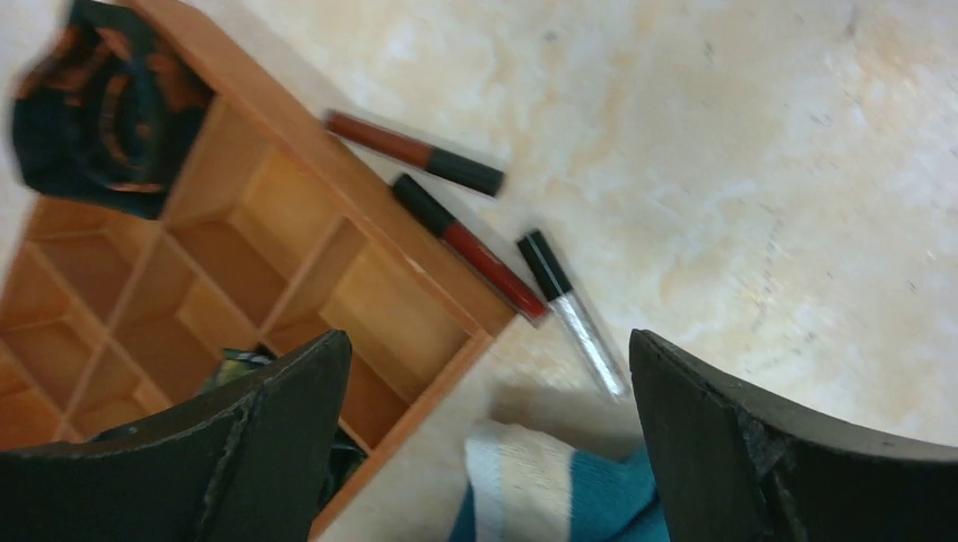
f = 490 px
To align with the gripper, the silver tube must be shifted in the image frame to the left.
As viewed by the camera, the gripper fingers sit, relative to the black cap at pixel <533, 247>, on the left.
